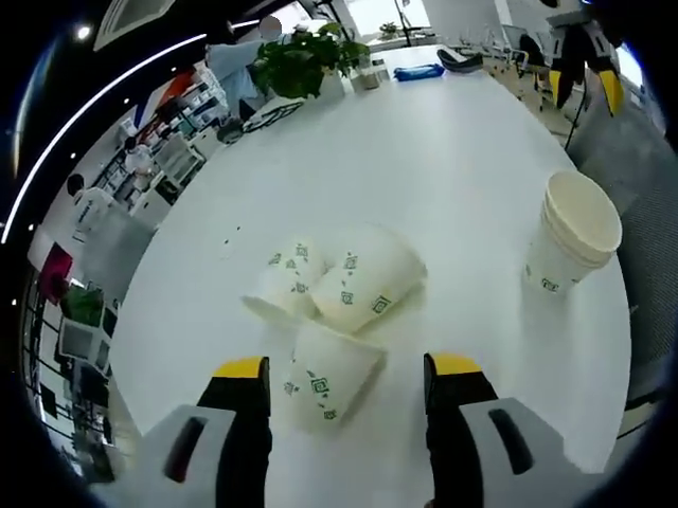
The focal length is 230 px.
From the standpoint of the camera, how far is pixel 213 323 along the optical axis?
27.9 centimetres

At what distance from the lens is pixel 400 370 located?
0.562 ft

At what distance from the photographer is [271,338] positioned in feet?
0.767

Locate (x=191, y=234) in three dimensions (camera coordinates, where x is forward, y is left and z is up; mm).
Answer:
(469, 385, 49)

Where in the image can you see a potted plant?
(302, 58)

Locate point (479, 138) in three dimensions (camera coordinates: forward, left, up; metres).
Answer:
(0.293, -0.231, 0.198)

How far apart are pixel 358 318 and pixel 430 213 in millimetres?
155

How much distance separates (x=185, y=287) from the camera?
356 millimetres

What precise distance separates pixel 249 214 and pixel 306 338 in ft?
1.043

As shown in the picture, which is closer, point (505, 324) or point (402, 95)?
point (505, 324)

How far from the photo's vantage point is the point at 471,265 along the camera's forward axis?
19.8 centimetres

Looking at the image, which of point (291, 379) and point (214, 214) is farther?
point (214, 214)

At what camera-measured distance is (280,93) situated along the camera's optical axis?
0.592 metres

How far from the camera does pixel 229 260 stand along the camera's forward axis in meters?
0.341

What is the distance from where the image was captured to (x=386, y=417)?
152mm

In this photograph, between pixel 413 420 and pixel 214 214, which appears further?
pixel 214 214

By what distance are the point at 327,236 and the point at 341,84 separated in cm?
65.1

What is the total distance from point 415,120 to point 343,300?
0.404m
